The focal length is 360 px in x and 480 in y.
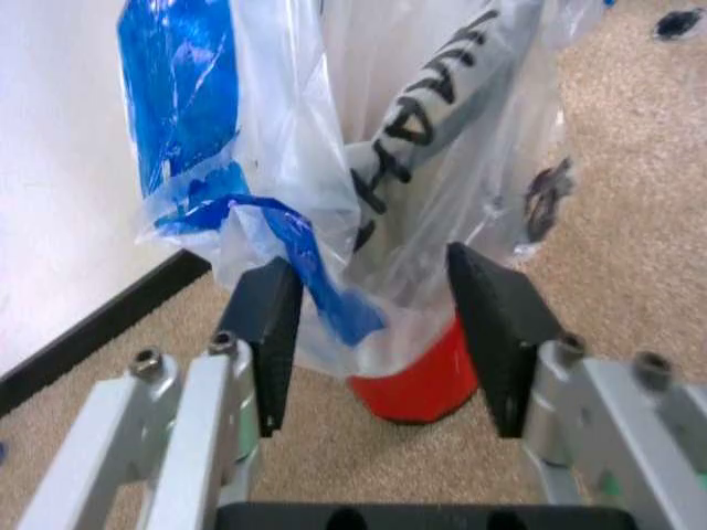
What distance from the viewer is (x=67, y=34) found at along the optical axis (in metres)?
0.39

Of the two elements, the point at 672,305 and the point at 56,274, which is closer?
the point at 672,305

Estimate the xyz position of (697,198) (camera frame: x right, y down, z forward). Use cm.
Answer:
(37.1, -5.5, 37.7)

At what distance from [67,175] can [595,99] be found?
0.70 metres

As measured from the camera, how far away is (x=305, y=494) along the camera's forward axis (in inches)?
14.34

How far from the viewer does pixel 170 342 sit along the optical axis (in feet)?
1.75

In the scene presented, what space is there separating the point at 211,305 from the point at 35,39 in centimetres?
30.5

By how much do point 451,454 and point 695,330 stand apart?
0.23 meters

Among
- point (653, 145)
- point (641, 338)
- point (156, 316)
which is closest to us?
point (641, 338)

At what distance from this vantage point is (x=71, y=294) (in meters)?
0.53

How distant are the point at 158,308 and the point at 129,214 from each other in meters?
0.13

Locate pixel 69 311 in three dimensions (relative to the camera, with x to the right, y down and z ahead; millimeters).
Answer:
(-425, 51, 540)

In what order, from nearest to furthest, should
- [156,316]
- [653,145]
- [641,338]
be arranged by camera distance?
[641,338] < [653,145] < [156,316]

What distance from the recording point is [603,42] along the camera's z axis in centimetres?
54.1

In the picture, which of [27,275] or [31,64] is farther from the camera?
[27,275]

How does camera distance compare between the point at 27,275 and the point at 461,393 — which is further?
the point at 27,275

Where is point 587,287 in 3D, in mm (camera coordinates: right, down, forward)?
(251, 16, 373)

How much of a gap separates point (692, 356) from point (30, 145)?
0.71 metres

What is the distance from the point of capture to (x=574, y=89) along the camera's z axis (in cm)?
51.4

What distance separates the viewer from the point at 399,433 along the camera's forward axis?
0.36 metres

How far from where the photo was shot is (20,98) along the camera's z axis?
0.40 m

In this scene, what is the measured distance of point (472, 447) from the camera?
0.33 m

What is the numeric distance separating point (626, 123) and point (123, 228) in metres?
0.69
